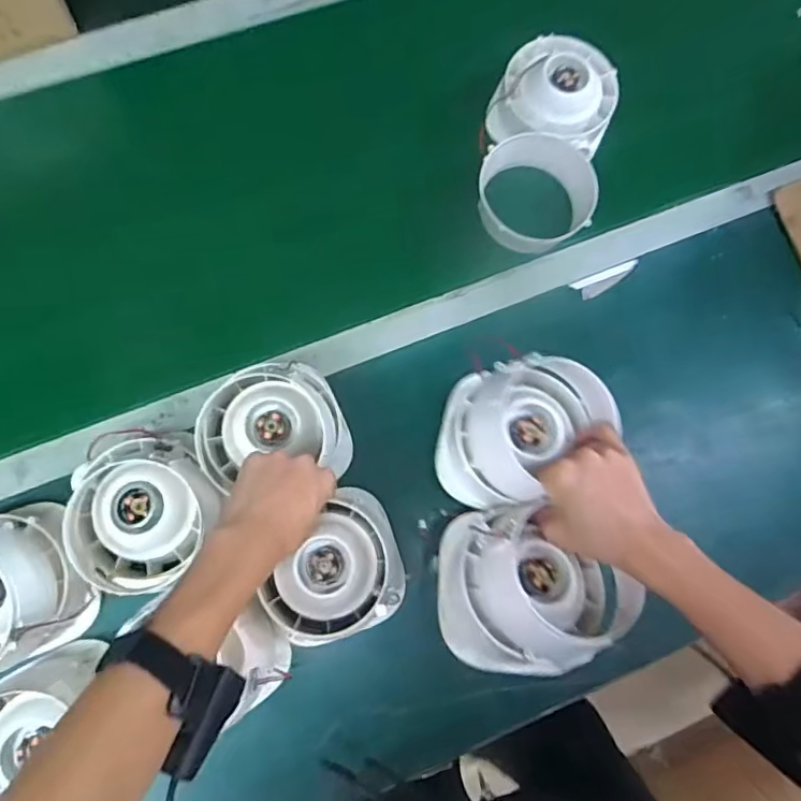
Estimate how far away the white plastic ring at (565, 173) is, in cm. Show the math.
Edge pixels: (478, 192), (599, 192)
Physical size ≈ 13.4 cm
Apparent size = 599 - 478 = 121 px
Focal length ≈ 610 px
Depth = focal length × physical size / apparent size = 610 × 13.4 / 121 = 67.6 cm
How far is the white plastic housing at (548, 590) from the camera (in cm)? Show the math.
Edge pixels: (436, 590), (645, 590)
Physical size ≈ 17.5 cm
Apparent size = 645 - 436 = 209 px
Depth = focal length × physical size / apparent size = 610 × 17.5 / 209 = 51.1 cm
